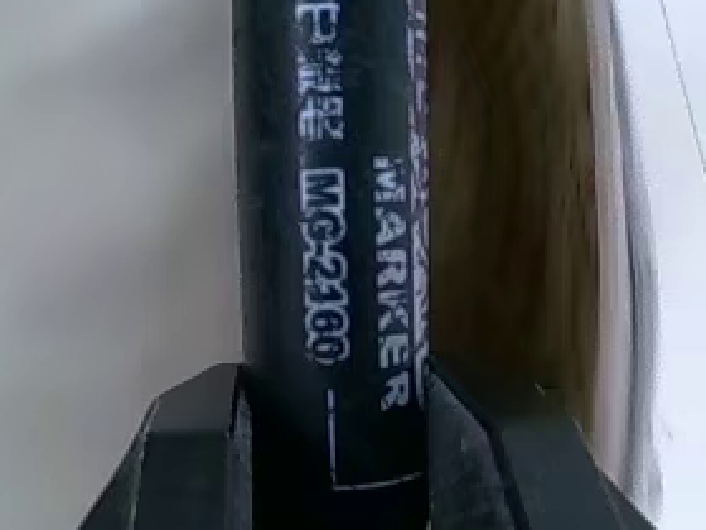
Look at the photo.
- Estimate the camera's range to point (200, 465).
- ~2.9 inches
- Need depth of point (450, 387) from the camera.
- ~3.5 inches
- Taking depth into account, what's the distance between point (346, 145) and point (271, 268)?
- ~0.5 inches
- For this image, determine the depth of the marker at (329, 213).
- ~3.5 inches
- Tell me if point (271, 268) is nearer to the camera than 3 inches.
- no
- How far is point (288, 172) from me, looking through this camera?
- ~3.6 inches
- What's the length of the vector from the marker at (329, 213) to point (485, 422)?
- ~0.9 inches
